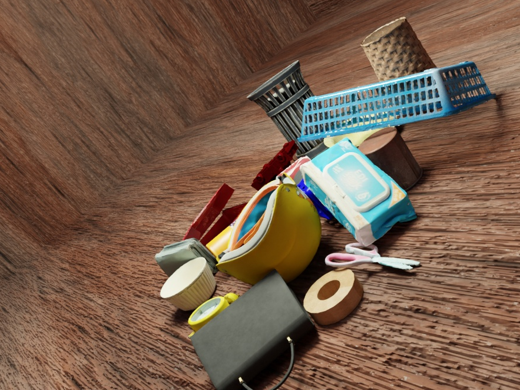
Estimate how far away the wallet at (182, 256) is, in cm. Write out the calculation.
Edges: (155, 259), (216, 257)
Physical size parallel to the image plane ≈ 13.8 cm
Size in pixels = √((216 - 155)² + (259 - 257)²) = 61 px
Focal length ≈ 540 px
Depth = focal length · physical size / size in pixels = 540 · 13.8 / 61 = 122.2 cm
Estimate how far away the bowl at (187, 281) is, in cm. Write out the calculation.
Edges: (161, 297), (208, 263)
Physical size parallel to the image plane ≈ 12.3 cm
Size in pixels = √((208 - 161)² + (297 - 263)²) = 58 px
Depth = focal length · physical size / size in pixels = 540 · 12.3 / 58 = 114.5 cm
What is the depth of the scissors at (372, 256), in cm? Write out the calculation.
Edges: (324, 259), (420, 263)
Physical size parallel to the image plane ≈ 15.4 cm
Size in pixels = √((420 - 324)² + (263 - 259)²) = 96 px
Depth = focal length · physical size / size in pixels = 540 · 15.4 / 96 = 86.6 cm
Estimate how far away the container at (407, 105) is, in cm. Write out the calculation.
Edges: (301, 122), (486, 84)
Physical size parallel to the image plane ≈ 39.6 cm
Size in pixels = √((486 - 301)² + (122 - 84)²) = 189 px
Depth = focal length · physical size / size in pixels = 540 · 39.6 / 189 = 113.1 cm
